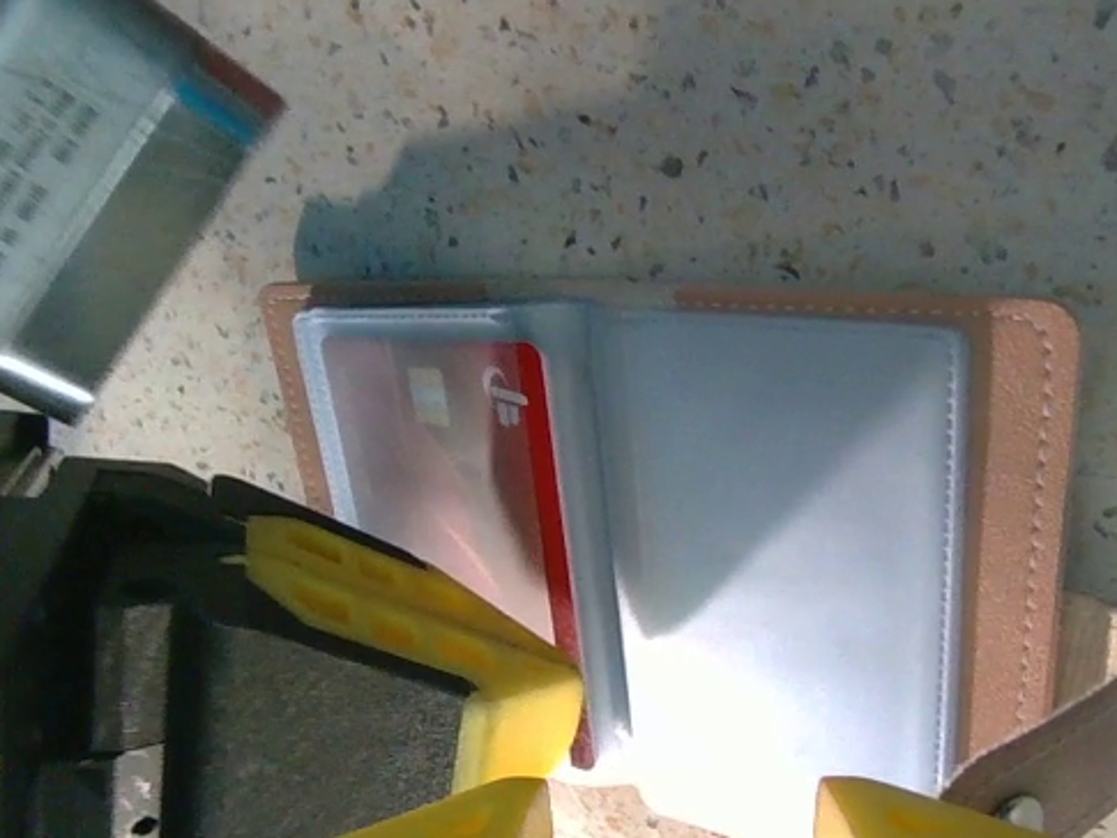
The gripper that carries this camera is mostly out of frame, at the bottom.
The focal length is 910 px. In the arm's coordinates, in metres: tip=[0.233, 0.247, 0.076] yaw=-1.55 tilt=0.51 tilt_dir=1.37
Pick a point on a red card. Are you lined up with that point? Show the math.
Red card: at (530, 454)
Going straight down, the gripper lands at: (851, 604)
Offset right in the picture ≈ -0.058 m
Offset up in the picture ≈ 0.016 m
Picture right, in the arm's axes = (cos(yaw), sin(yaw)) = (cos(-1.55), sin(-1.55)) = (0.021, -1.000)
Picture up, in the arm's axes = (-sin(yaw), cos(yaw)) = (1.000, 0.021)
Move = offset right * picture right + offset up * picture up = -0.058 * (0.021, -1.000) + 0.016 * (1.000, 0.021) = (0.015, 0.058) m
Goal = tip + move = (0.233, 0.247) + (0.015, 0.058) = (0.248, 0.305) m
Distance to move = sqrt(0.015^2 + 0.058^2) = 0.060 m
Lined up (within 0.02 m)? 0.060 >= 0.02, so no
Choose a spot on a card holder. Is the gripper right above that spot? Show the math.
Card holder: at (779, 503)
Going straight down, the gripper lands at: (851, 604)
Offset right in the picture ≈ -0.012 m
Offset up in the picture ≈ 0.015 m
Picture right, in the arm's axes = (cos(yaw), sin(yaw)) = (cos(-1.55), sin(-1.55)) = (0.021, -1.000)
Picture up, in the arm's axes = (-sin(yaw), cos(yaw)) = (1.000, 0.021)
Move = offset right * picture right + offset up * picture up = -0.012 * (0.021, -1.000) + 0.015 * (1.000, 0.021) = (0.015, 0.012) m
Goal = tip + move = (0.233, 0.247) + (0.015, 0.012) = (0.248, 0.259) m
Distance to move = sqrt(0.015^2 + 0.012^2) = 0.019 m
Lined up (within 0.02 m)? 0.019 < 0.02, so yes
